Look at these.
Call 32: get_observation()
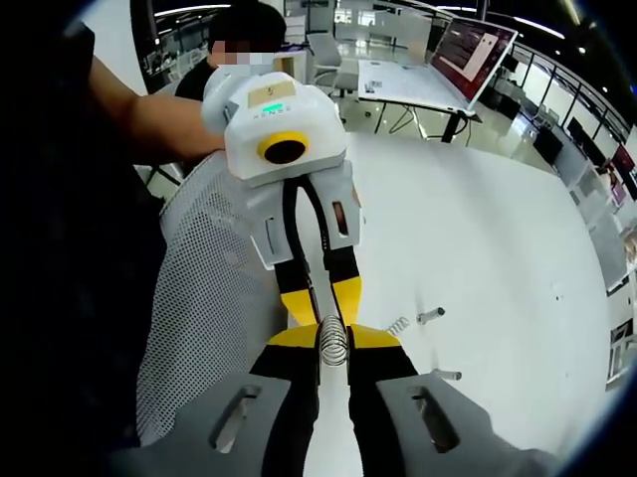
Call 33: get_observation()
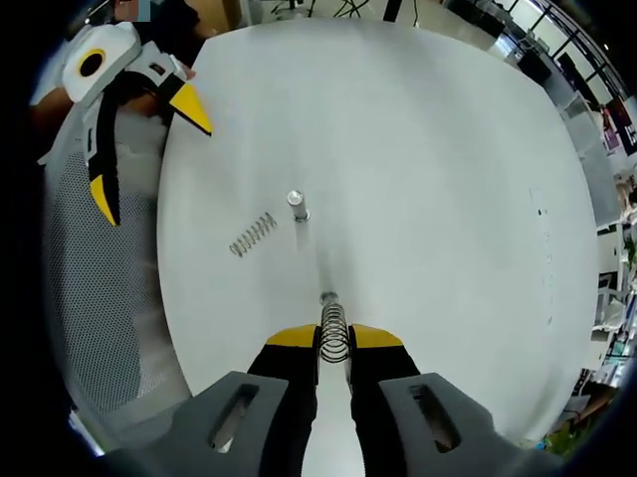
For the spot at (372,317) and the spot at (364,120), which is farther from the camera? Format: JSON {"value": "spot at (364,120)"}
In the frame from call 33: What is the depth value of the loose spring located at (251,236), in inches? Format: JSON {"value_in": 7.8}
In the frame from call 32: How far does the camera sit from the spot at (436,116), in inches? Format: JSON {"value_in": 86.6}
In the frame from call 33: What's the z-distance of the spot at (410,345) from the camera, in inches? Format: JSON {"value_in": 7.5}
